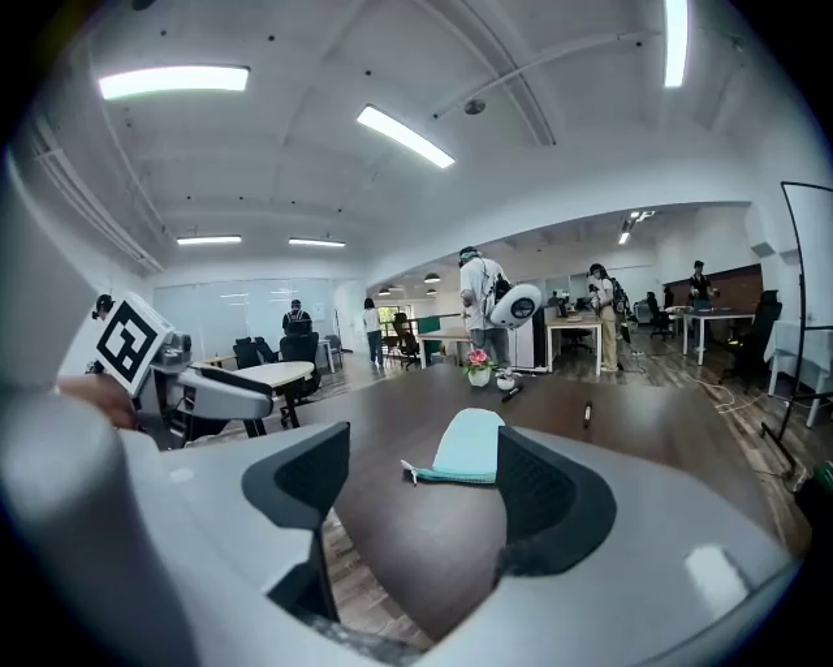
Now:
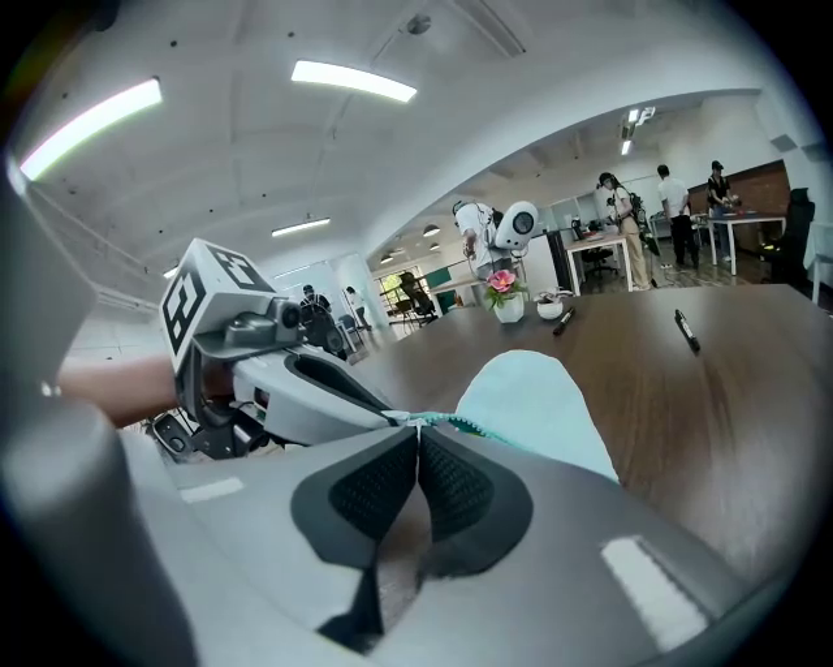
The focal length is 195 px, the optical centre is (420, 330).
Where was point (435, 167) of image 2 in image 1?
[450, 227]
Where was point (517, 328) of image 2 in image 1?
[481, 391]
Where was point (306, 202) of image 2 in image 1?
[328, 221]
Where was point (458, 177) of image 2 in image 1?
[468, 242]
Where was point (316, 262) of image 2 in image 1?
[321, 278]
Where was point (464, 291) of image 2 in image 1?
[449, 343]
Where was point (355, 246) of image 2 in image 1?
[360, 275]
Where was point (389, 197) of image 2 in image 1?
[404, 240]
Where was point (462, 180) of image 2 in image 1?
[472, 244]
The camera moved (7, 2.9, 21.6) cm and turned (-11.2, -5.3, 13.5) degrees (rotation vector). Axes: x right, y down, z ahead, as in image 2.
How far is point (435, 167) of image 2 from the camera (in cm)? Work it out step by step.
Match in image 1: (450, 227)
Lens distortion: too large to triangulate
Depth by eye ≈ 258.8 cm
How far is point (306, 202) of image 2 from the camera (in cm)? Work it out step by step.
Match in image 1: (328, 221)
Lens distortion: too large to triangulate
Depth by eye ≈ 354.6 cm
